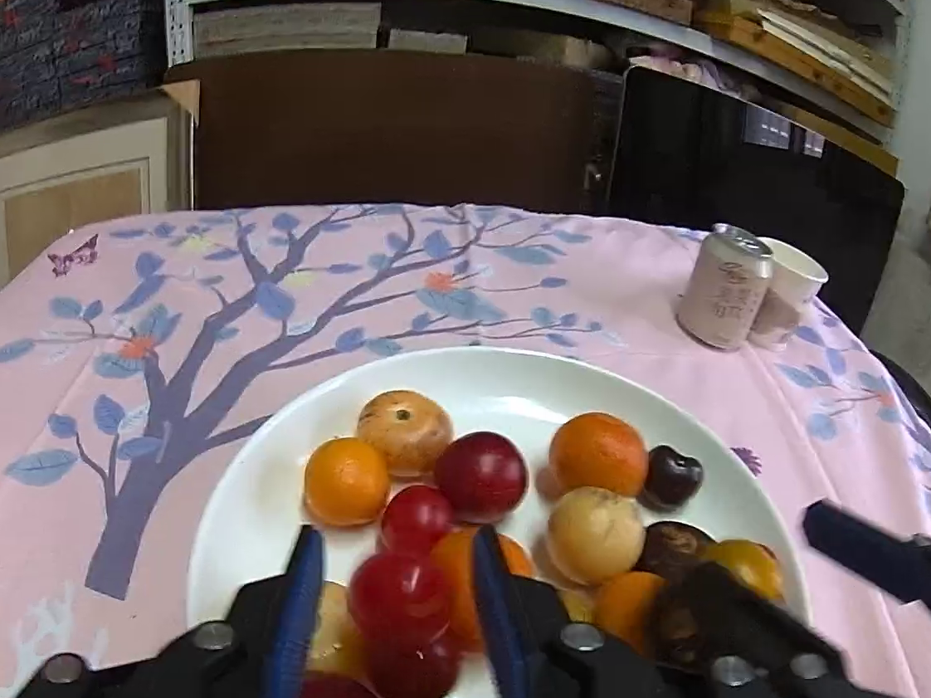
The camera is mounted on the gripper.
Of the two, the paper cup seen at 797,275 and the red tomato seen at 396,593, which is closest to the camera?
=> The red tomato
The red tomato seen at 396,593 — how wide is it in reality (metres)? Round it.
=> 0.03 metres
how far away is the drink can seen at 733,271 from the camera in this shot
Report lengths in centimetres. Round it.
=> 31 centimetres
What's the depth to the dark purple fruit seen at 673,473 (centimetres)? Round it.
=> 22 centimetres
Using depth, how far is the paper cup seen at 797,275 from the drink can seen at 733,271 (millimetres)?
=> 72 millimetres
